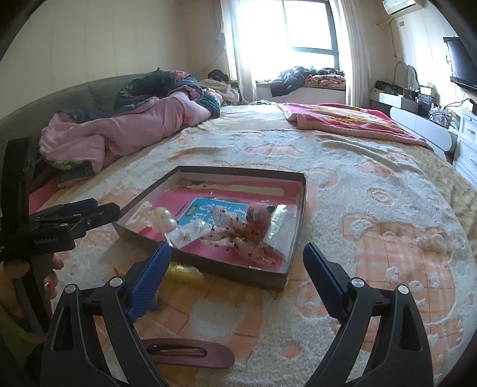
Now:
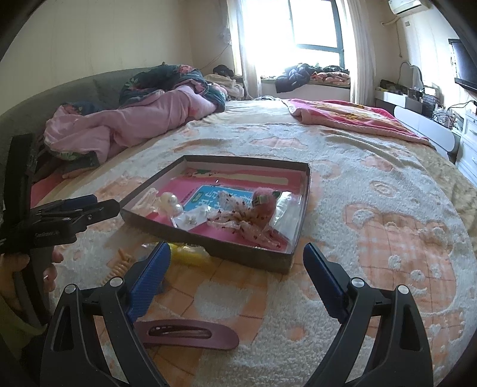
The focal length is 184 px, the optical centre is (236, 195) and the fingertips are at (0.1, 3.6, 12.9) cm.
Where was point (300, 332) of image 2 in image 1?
[295, 350]
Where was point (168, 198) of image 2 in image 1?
[162, 214]
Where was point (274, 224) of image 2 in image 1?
[269, 240]
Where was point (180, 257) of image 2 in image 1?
[174, 276]
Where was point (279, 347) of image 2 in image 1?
[274, 365]
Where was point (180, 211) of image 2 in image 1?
[174, 226]
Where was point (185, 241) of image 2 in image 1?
[179, 260]
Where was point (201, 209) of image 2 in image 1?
[195, 224]
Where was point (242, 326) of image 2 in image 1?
[237, 345]
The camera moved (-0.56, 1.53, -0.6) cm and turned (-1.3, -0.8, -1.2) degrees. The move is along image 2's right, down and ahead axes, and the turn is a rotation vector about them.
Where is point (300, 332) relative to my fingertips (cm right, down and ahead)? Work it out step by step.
In image 1: (295, 350)
Lens distortion: too large to triangulate
Estimated depth ≈ 12.6 cm
Right of the camera ≈ 5.9 cm
Down from the camera ≈ 12.7 cm
From the fingertips = (right, down, depth) - fingertips = (5.9, 12.7, 12.6) - (0.1, 3.6, 12.9) = (5.8, 9.1, -0.3) cm
Is that point where the fingertips would close? no
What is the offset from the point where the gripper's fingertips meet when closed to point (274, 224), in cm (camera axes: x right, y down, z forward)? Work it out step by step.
In image 1: (269, 240)
Lens distortion: too large to triangulate
Estimated depth ≈ 23.0 cm
Right of the camera ≈ 4.9 cm
Down from the camera ≈ 3.7 cm
From the fingertips = (right, down, depth) - fingertips = (4.9, 3.7, 23.0) - (0.1, 3.6, 12.9) = (4.8, 0.1, 10.1) cm
Is that point where the fingertips would close? no
